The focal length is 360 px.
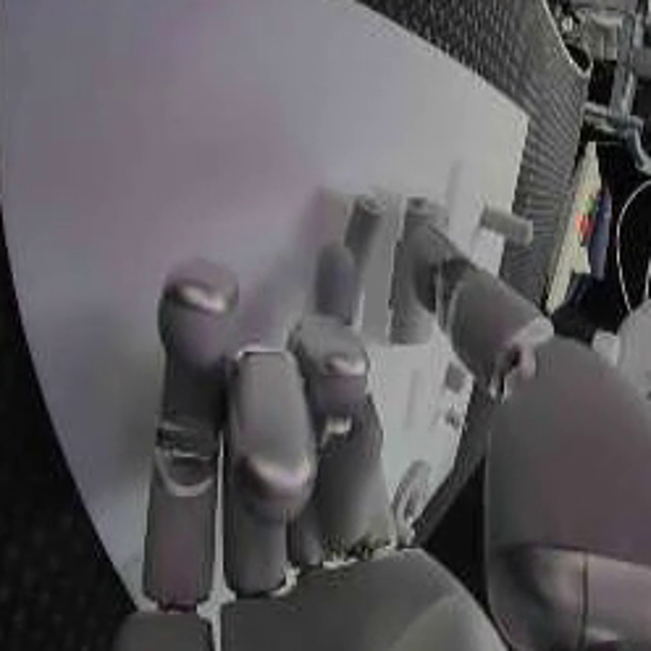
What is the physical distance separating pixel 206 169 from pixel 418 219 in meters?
0.094

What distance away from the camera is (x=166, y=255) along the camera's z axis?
0.108 meters

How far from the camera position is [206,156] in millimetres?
107

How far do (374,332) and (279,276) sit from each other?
0.256 ft

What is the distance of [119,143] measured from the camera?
0.087 metres

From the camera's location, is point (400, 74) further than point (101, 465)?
Yes

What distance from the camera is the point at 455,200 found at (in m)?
0.225

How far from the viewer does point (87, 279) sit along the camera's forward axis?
9.2 centimetres

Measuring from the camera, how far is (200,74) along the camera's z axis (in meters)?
0.097

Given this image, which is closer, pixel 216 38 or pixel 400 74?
pixel 216 38

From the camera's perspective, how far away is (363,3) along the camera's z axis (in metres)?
0.127

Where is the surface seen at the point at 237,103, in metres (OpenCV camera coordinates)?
(-0.031, -0.058, 0.109)

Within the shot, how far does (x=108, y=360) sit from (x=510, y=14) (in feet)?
1.032

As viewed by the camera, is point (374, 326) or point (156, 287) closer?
point (156, 287)

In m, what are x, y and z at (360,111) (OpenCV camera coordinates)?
(0.013, -0.076, 0.145)

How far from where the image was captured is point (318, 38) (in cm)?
12.0

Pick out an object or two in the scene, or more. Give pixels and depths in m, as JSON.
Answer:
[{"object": "board", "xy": [145, 140], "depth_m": 0.092}]

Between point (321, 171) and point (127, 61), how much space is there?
0.081 meters
